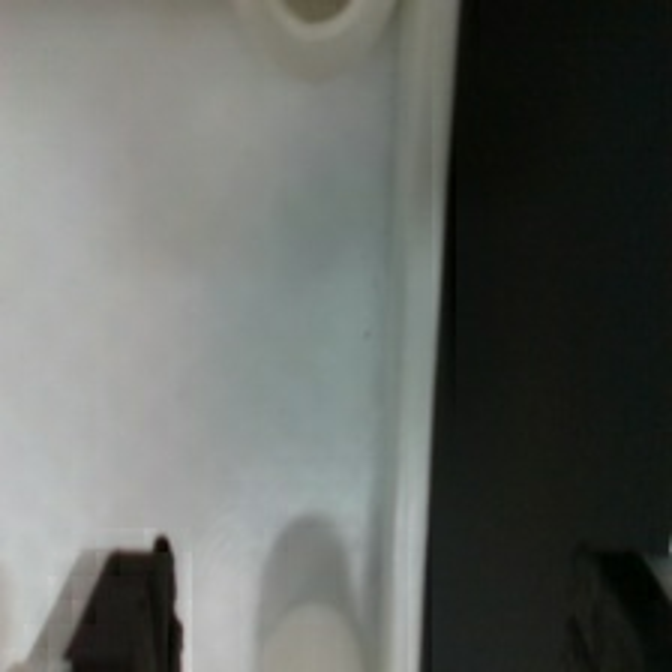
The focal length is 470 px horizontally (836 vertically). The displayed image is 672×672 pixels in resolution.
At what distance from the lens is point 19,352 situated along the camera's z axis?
123 millimetres

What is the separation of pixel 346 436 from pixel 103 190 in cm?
7.1

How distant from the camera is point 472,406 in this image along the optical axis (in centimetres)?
13.3

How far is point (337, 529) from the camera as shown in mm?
136

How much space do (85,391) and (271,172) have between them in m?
0.06

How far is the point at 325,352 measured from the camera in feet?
0.41

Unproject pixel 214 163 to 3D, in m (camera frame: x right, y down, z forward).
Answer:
(-0.031, -0.023, 0.116)

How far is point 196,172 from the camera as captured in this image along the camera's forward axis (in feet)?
0.38

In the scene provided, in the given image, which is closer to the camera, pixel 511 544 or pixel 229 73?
pixel 229 73

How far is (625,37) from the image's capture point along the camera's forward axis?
0.12m

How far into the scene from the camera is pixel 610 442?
0.14 metres

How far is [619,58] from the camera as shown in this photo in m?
0.12

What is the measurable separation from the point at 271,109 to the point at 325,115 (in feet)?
0.04

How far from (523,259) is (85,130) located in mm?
111

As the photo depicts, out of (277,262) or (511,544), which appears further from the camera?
(511,544)

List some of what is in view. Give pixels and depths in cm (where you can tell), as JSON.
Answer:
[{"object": "black table", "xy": [556, 301], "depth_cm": 12.9}, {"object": "round corner socket", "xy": [316, 16]}]

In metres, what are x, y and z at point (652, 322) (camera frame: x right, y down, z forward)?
(0.086, -0.001, 0.131)
